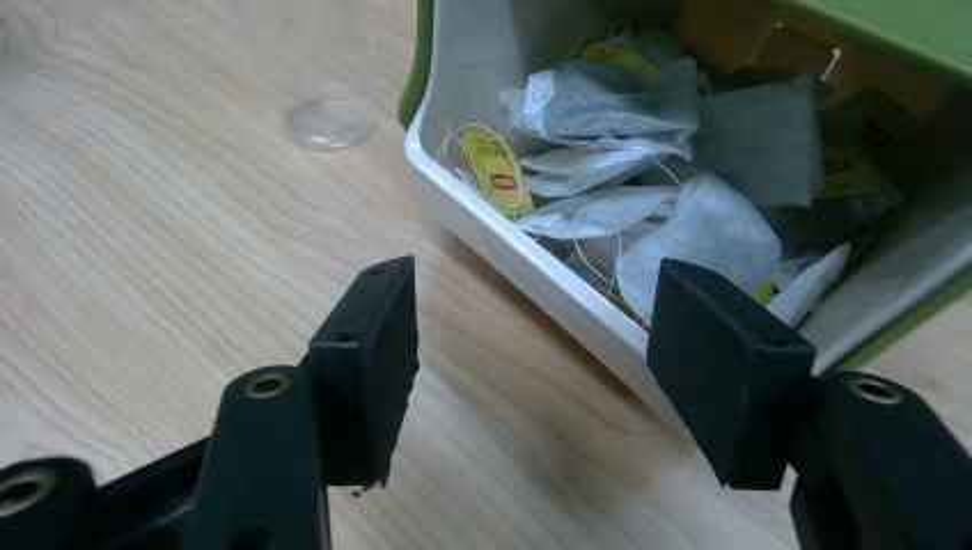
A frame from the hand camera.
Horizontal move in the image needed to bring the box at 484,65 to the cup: left.
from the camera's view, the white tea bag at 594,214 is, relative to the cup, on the right.
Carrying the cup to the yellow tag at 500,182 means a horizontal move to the right in the frame.
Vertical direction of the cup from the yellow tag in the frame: up
